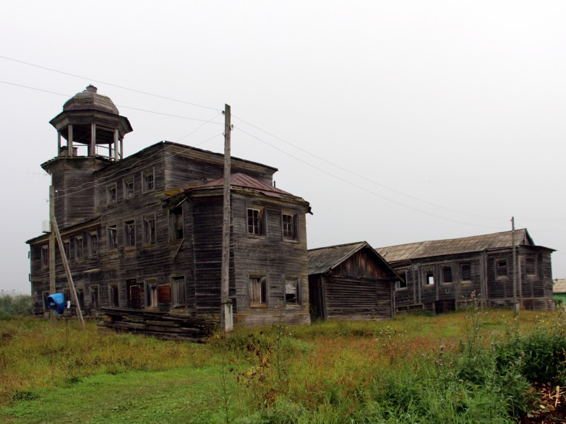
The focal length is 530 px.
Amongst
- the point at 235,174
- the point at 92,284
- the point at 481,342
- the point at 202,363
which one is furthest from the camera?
the point at 92,284

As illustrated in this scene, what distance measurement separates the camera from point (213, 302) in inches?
988

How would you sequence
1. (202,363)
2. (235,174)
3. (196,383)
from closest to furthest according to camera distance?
(196,383) → (202,363) → (235,174)

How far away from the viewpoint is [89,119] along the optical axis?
120 ft

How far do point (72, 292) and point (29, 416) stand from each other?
56.4 ft

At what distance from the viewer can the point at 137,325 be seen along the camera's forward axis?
2093 centimetres

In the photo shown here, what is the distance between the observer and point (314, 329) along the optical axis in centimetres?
2418

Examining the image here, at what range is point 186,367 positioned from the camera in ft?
46.7

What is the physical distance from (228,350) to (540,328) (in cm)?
961

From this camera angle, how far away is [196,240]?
84.7ft

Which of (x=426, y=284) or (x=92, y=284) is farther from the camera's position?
(x=426, y=284)

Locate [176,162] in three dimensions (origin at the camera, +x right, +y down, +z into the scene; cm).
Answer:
(-593, -278, 2939)

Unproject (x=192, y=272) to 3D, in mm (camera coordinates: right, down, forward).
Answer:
(-4407, 2961, 25693)

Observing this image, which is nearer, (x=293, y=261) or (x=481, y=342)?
(x=481, y=342)

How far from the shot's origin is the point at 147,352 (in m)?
15.4

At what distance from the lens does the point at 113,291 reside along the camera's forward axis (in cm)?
3261

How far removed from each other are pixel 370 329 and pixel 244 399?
57.3ft

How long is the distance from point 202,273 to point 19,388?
47.5 feet

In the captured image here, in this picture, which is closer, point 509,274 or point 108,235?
point 108,235

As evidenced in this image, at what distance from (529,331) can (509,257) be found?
3447 centimetres

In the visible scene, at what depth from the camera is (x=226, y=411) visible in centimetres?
755

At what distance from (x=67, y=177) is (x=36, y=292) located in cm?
1091

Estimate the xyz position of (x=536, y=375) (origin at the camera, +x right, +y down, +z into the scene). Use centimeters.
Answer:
(418, 269, 879)
